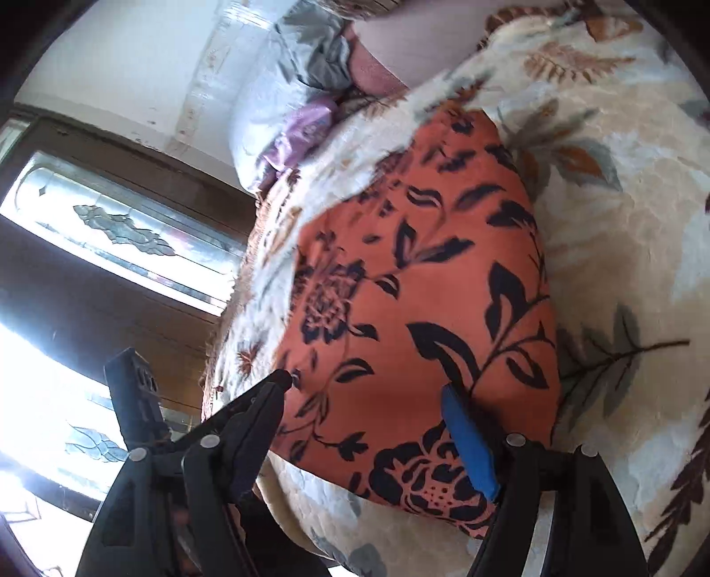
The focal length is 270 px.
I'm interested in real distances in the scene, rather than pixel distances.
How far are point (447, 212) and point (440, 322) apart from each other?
0.221 ft

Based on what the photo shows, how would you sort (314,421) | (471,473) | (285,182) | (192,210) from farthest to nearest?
(192,210)
(285,182)
(314,421)
(471,473)

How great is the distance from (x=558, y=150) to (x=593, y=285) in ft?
0.397

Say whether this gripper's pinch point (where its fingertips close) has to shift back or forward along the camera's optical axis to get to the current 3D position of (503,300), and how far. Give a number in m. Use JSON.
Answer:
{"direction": "back", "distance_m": 0.024}

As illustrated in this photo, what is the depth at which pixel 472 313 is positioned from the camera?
0.373 feet

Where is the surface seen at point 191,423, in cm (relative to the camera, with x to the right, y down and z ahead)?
(-68.6, 45.4, 89.1)

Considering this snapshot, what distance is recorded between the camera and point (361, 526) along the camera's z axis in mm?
141

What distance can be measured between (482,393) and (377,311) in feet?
0.257

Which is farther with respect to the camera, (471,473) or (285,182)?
(285,182)

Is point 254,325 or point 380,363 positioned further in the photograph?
point 254,325

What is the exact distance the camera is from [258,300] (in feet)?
1.632

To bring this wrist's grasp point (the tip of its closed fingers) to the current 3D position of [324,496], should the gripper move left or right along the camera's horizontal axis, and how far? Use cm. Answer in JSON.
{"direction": "left", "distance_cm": 2.9}

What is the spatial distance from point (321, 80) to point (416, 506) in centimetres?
68.7

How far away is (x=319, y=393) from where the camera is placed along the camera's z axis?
0.170 m

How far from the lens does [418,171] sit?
0.178m

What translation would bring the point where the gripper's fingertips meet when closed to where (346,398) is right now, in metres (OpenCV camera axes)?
(-0.009, 0.013, 0.022)

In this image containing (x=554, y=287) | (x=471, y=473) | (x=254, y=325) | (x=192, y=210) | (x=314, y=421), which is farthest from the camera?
(x=192, y=210)

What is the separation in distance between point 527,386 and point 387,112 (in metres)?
0.500

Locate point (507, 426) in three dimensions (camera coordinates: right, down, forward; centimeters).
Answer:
(5.7, 4.4, 8.7)

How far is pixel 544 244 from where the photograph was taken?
0.143m

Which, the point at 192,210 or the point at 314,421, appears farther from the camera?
the point at 192,210

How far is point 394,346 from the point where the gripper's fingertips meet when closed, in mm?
27

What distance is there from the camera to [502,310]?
0.104 metres

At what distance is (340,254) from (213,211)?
111.0 centimetres

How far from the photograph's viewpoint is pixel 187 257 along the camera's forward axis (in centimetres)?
95.3

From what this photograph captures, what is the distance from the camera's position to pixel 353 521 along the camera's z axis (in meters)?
0.148

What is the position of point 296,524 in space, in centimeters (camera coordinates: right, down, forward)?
(-5.9, 19.7, 19.2)
